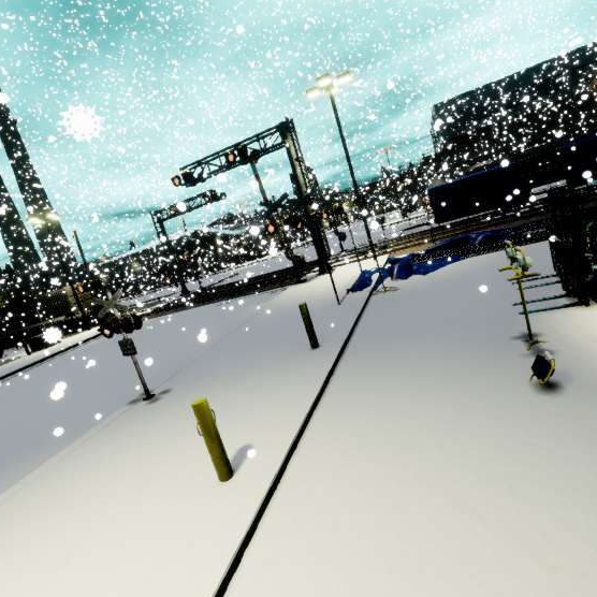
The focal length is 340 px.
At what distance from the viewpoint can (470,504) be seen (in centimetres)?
350

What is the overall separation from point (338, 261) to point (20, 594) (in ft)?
70.1

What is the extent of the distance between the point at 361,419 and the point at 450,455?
4.94 ft

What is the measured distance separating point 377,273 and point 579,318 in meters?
9.50

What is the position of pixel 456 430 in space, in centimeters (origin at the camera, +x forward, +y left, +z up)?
(455, -205, -169)

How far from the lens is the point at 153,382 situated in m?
10.8

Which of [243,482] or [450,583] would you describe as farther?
[243,482]

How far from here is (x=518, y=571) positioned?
2823 mm

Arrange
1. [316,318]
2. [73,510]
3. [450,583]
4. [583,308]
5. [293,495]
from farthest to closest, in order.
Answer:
1. [316,318]
2. [583,308]
3. [73,510]
4. [293,495]
5. [450,583]

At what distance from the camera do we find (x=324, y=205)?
1145 inches

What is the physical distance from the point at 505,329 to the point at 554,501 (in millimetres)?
4231

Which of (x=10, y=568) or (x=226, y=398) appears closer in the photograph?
(x=10, y=568)

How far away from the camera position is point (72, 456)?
6.85m

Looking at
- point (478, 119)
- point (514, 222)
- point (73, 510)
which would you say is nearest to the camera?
point (73, 510)

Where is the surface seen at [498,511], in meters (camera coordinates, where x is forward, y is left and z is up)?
(3.34, -1.89, -2.00)

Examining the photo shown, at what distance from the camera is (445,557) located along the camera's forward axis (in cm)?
309

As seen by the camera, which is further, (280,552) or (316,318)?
(316,318)

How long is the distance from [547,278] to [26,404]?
17584 millimetres

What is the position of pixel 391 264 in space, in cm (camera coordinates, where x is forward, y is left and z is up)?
(1689, -458, 170)

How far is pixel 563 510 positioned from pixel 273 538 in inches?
110

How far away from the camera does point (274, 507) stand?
4.24 metres

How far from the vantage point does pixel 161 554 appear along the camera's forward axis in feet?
12.6

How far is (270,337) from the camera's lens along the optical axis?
35.3 ft
